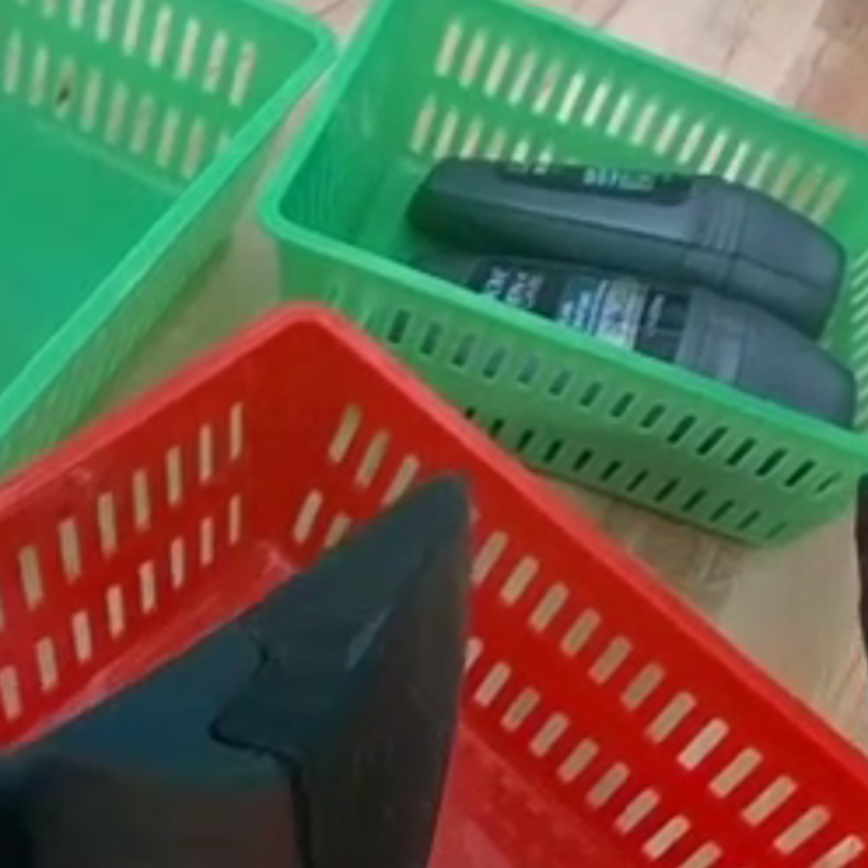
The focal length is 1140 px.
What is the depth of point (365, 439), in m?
0.210
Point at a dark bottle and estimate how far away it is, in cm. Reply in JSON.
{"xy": [666, 225], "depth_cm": 28.4}
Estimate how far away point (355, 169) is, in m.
0.280
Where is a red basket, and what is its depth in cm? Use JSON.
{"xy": [666, 810], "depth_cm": 20.6}
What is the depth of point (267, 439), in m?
0.214
